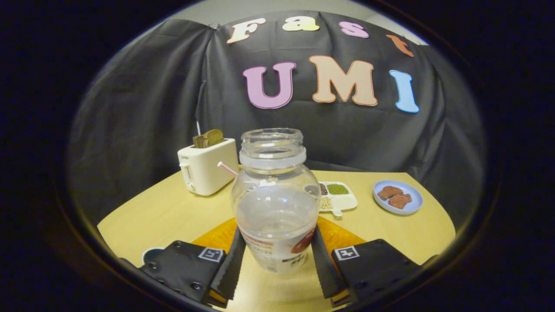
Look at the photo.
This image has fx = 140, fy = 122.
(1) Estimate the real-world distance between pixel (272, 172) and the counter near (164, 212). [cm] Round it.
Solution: 44
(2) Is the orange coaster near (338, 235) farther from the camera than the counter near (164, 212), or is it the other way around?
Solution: counter
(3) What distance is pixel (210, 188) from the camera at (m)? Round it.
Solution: 0.39
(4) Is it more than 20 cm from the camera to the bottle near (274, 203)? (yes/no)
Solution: no
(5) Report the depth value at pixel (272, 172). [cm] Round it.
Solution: 8
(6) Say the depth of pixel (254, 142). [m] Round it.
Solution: 0.08
